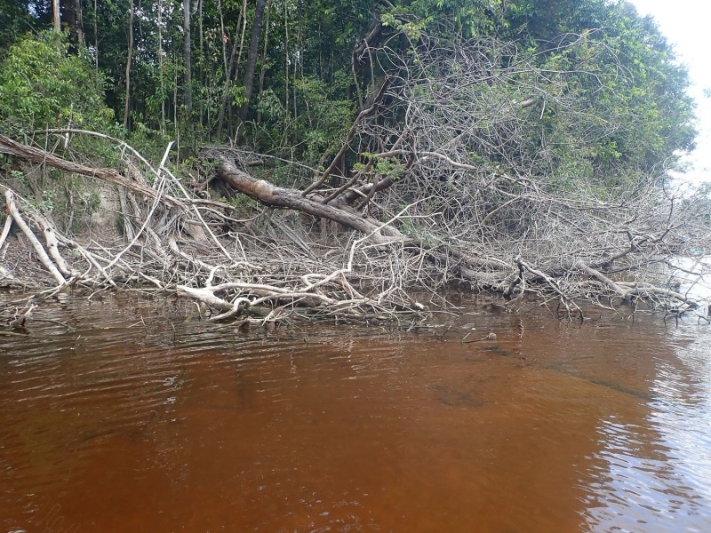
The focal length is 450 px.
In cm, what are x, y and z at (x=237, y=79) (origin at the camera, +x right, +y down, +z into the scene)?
(-306, -486, 1174)

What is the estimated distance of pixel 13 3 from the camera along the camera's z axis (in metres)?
10.0

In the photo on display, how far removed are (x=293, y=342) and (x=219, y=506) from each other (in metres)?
2.73

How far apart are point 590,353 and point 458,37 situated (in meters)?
6.68

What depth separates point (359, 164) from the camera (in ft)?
26.0

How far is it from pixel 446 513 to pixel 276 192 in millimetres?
7311

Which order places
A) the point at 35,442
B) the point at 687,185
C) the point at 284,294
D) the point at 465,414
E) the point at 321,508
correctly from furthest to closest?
the point at 687,185
the point at 284,294
the point at 465,414
the point at 35,442
the point at 321,508

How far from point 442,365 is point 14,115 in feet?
24.6

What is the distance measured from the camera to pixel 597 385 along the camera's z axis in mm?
3838

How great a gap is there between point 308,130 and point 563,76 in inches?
233

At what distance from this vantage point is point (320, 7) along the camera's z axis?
11.0m

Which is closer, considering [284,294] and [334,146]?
[284,294]

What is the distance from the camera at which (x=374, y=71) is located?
11211 mm

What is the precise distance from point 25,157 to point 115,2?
641cm

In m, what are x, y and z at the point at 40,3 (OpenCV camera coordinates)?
(-7.82, -6.54, 11.21)

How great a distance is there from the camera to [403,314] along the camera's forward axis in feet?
20.8

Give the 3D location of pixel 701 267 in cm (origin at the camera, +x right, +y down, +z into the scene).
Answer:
(576, 2, 751)

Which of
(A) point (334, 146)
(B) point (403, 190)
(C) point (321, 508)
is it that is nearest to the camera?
(C) point (321, 508)

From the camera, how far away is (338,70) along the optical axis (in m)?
11.6

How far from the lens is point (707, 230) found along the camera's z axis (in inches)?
277

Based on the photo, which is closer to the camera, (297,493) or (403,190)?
(297,493)

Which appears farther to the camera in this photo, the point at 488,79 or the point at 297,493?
the point at 488,79

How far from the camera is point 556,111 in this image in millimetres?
8500
